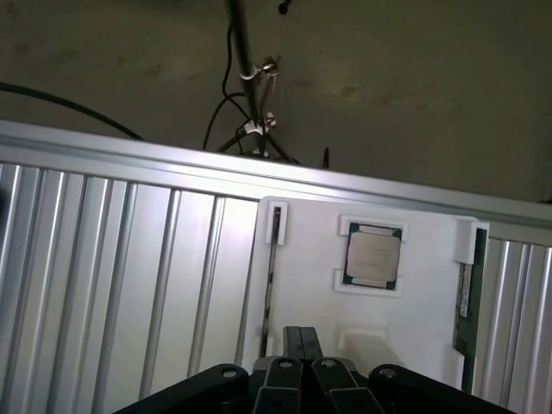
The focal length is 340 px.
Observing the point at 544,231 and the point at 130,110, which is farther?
the point at 130,110

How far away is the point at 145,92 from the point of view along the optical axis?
1148 mm

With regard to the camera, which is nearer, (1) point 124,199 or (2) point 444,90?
(1) point 124,199

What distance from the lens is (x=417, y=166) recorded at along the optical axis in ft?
3.806

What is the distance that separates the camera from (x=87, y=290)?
0.296m

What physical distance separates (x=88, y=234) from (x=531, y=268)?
40.0 cm

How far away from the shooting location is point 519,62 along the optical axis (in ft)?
3.944

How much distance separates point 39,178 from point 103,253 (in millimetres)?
88

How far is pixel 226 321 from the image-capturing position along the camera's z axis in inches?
11.77

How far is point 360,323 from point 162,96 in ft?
3.564

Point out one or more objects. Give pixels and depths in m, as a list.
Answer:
- ribbed counter (130, 276): 0.298 m
- loose CPU chip (373, 255): 0.281 m
- ram (466, 297): 0.282 m
- white tray (306, 250): 0.293 m

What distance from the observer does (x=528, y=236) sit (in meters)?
0.305

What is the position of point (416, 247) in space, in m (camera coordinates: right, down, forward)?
(0.123, 0.032, 0.295)

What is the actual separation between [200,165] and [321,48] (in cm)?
104.8

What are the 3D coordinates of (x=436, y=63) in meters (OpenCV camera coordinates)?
(0.571, -0.522, 1.190)

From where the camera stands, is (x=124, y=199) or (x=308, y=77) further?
(x=308, y=77)

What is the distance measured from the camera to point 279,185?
0.997 feet

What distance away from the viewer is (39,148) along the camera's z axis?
29.9 cm
